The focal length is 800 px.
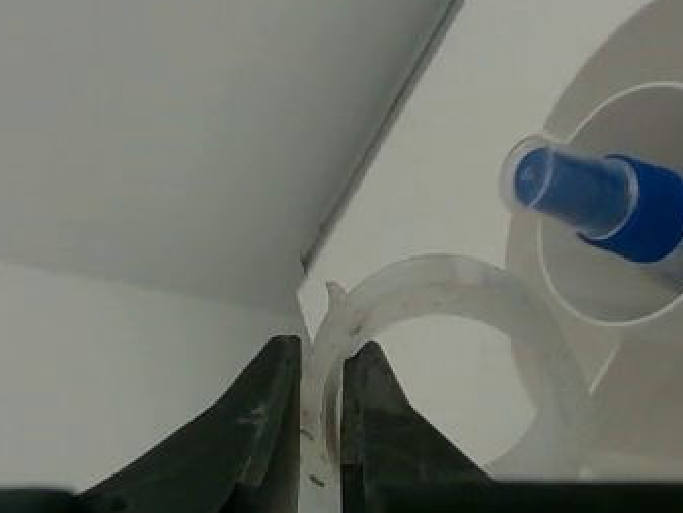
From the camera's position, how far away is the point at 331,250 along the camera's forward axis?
58.5cm

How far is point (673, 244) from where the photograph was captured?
0.567ft

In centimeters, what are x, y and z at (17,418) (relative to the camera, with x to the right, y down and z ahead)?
(-21.1, 10.6, 51.5)

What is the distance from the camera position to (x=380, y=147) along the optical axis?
1.918 ft

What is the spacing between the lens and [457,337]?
1.411 feet

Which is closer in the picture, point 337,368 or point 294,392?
point 294,392

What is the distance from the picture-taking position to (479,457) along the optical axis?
39.4 cm

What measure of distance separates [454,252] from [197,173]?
253 mm

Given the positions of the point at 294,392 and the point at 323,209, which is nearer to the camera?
the point at 294,392

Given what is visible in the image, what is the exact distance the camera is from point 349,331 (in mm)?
144

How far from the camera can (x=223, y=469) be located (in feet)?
0.281

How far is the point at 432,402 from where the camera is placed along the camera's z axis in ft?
1.429

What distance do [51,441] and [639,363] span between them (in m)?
0.415

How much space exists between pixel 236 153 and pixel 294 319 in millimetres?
182

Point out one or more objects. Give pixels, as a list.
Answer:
- clear tape ring [440, 272]

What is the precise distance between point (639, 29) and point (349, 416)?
18.0cm

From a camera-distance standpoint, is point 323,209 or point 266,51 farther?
point 323,209

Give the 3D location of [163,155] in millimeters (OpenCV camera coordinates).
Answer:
(-135, -76, 604)
